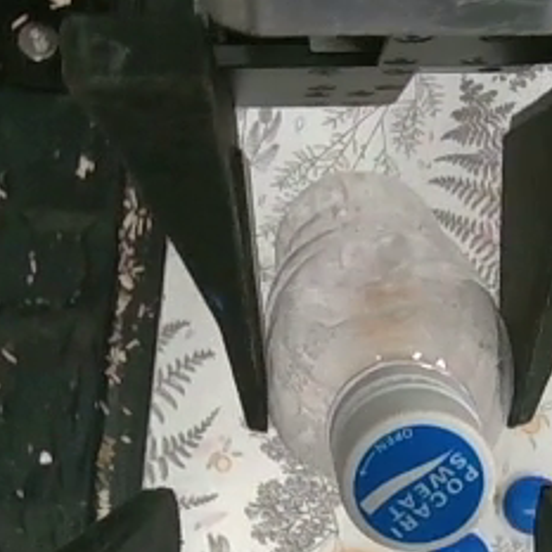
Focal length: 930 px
Is the white cap at (415, 470) too wide to fit between gripper fingers that open to 4 cm?
No.
Considering the location of the bottle at (389, 358), what displacement along the camera's left/right, up/down and forward/back would the white cap at (415, 470) need to reach it? Give it in cm. A rough figure will do. Positive means right and down and forward.
0, -2, 3
